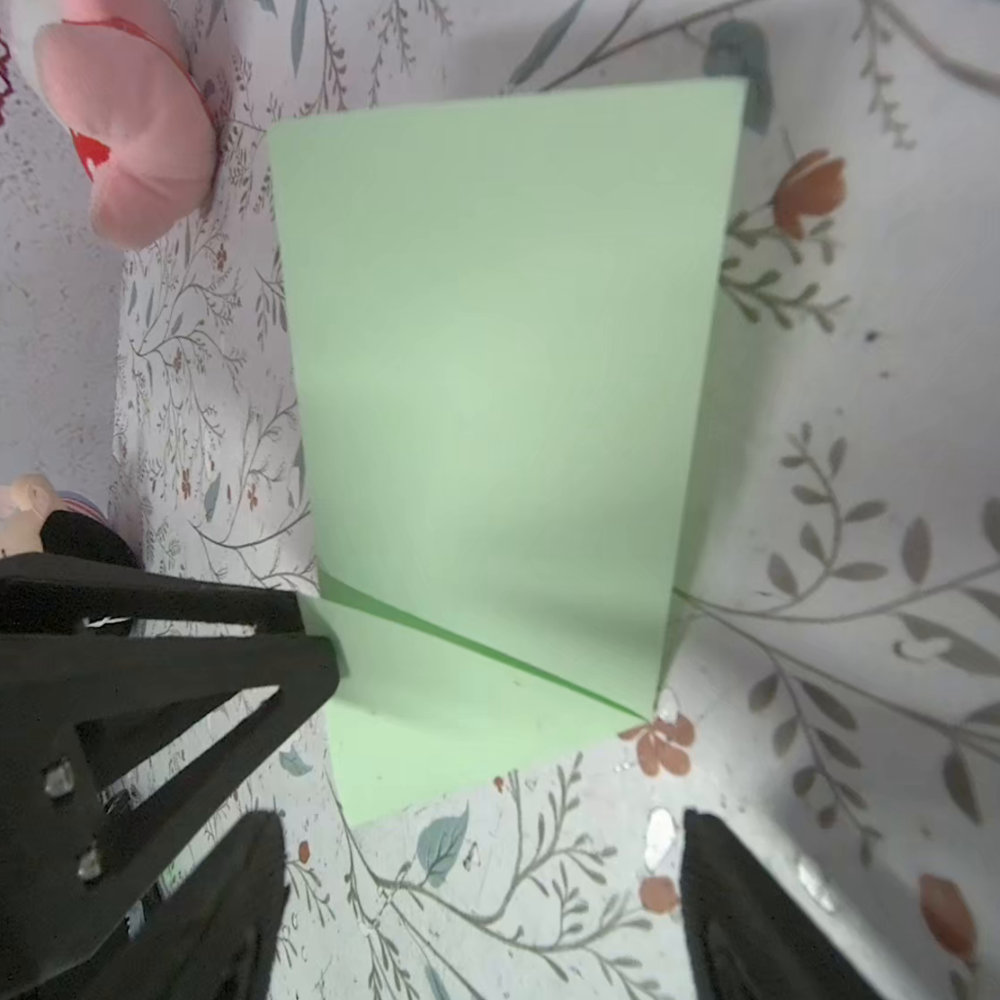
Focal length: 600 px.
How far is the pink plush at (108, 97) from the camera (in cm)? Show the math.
Real size ≈ 6.4 cm
Edge pixels: (59, 120), (187, 62)
Size in pixels = √((187 − 59)² + (120 − 62)²) = 141 px
Depth = focal length × real size ÷ size in pixels = 600 × 6.4 ÷ 141 = 27.2 cm
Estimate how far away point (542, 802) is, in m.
0.141
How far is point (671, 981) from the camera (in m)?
0.116
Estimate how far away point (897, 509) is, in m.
0.089
